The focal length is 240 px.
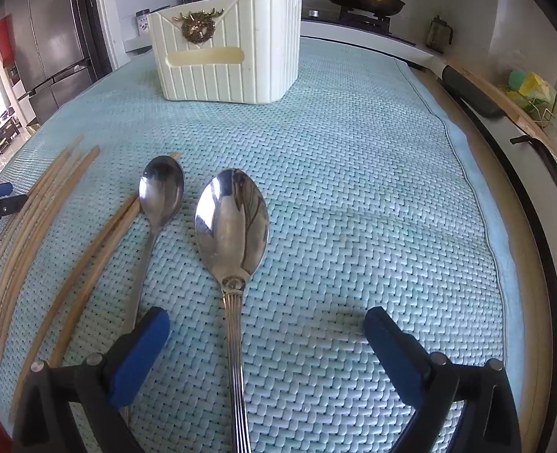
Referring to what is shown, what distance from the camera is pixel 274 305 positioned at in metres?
0.111

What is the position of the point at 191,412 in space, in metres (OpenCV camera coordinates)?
(-0.038, 0.084, 0.077)

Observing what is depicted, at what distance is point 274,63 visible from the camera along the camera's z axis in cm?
19.4

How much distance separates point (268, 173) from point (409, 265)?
0.366 ft

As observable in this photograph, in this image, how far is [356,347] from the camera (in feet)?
0.325

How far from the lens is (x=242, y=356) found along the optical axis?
0.096 metres

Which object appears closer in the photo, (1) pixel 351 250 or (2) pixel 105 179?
(1) pixel 351 250

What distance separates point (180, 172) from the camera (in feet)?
0.455

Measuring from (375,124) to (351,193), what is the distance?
0.117 m

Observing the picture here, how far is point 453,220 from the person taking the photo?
0.488 ft

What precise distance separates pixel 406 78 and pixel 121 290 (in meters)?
0.555

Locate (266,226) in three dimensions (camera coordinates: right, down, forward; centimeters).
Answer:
(-0.6, 0.0, 12.3)

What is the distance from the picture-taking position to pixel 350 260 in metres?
0.127

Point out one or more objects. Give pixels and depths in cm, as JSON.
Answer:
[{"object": "cream ribbed utensil holder", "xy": [227, 56], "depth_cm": 18.5}, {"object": "small steel spoon", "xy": [161, 192], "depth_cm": 13.1}, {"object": "large steel spoon", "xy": [231, 219], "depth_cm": 12.2}, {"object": "desk", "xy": [346, 134], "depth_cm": 20.3}]

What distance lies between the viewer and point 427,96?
31.3 centimetres

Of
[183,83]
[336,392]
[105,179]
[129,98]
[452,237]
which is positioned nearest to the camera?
[336,392]

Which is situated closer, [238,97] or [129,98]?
[238,97]

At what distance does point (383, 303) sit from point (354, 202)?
70mm
